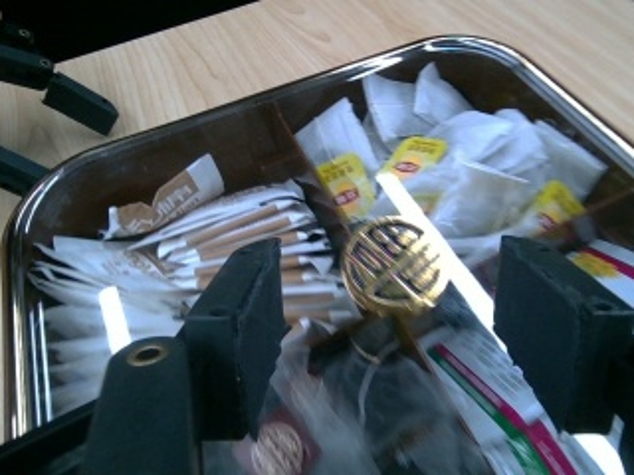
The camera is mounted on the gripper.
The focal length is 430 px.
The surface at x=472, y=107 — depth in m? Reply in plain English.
Along the camera's viewing axis, the surface at x=472, y=107 is 0.238 meters out.
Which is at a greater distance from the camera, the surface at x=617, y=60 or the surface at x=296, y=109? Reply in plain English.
Out of the surface at x=617, y=60 and the surface at x=296, y=109, the one further from the camera is the surface at x=617, y=60.
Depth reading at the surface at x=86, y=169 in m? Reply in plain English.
The distance from the camera to the surface at x=86, y=169 is 0.200 meters.
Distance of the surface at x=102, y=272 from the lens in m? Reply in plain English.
The camera sees the surface at x=102, y=272 at a depth of 0.186 meters.
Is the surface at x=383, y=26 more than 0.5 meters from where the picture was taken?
No
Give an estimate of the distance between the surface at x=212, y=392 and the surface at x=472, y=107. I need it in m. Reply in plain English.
The Euclidean distance from the surface at x=212, y=392 to the surface at x=472, y=107 measures 0.220 meters.
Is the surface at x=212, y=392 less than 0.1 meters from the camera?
Yes
